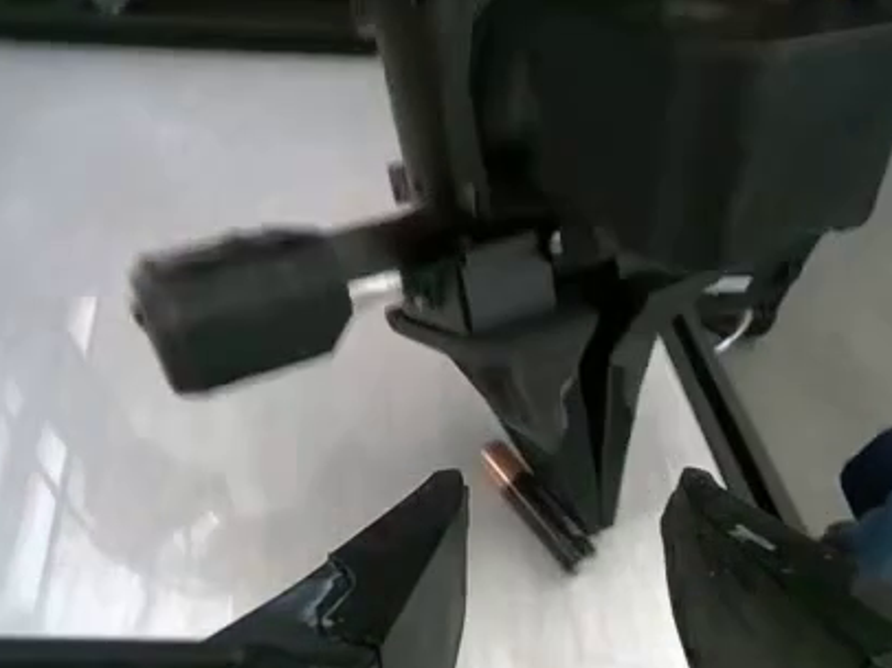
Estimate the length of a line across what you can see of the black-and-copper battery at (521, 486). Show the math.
Actual size ≈ 4.0 cm
Edge pixels: (487, 446), (583, 560)
Size in the image = √((583 - 487)² + (560 - 446)²) = 149 px
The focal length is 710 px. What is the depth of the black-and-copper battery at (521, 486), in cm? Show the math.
Depth = focal length · actual size / size in the image = 710 · 4.0 / 149 = 19.1 cm
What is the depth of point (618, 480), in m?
0.191
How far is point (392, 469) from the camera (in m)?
0.209
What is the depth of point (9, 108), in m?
0.302
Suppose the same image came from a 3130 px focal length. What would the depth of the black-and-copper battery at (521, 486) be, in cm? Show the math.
Depth = focal length · actual size / size in the image = 3130 · 4.0 / 149 = 84.0 cm
